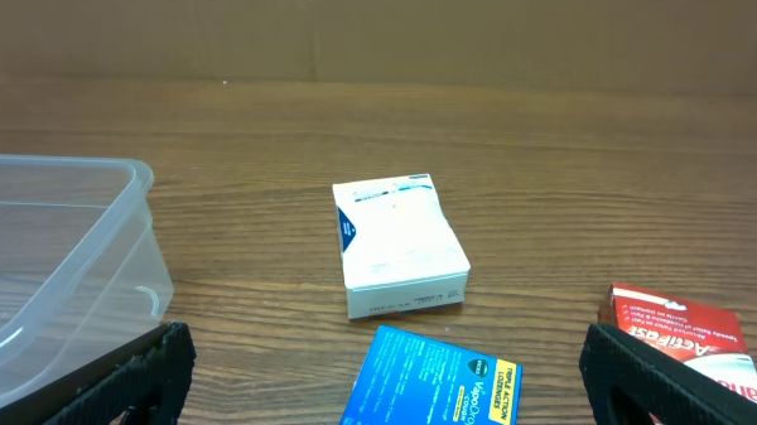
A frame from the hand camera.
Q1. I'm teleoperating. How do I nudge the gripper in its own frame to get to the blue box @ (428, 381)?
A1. 0.9 inches right; 4.0 inches down; 3.1 inches forward

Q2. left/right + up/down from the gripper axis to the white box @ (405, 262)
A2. 0.6 inches right; 3.0 inches down

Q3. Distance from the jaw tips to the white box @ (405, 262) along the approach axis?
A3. around 5.8 inches

